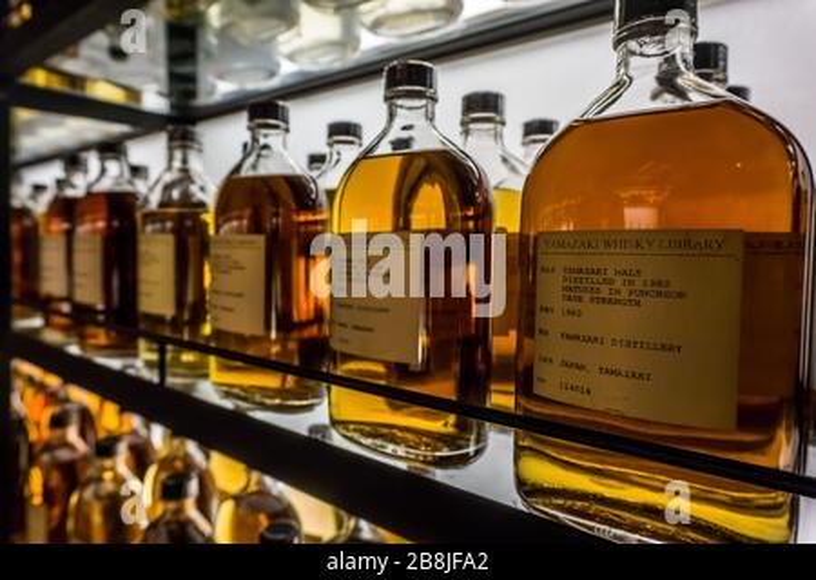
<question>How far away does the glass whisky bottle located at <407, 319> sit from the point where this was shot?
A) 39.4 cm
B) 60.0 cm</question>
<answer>A</answer>
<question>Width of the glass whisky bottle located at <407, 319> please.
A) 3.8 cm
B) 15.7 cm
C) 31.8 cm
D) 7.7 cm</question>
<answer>D</answer>
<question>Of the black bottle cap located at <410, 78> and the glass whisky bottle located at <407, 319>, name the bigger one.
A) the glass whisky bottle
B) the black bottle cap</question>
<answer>A</answer>
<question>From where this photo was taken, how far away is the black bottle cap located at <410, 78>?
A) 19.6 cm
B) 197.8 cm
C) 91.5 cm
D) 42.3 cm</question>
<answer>D</answer>
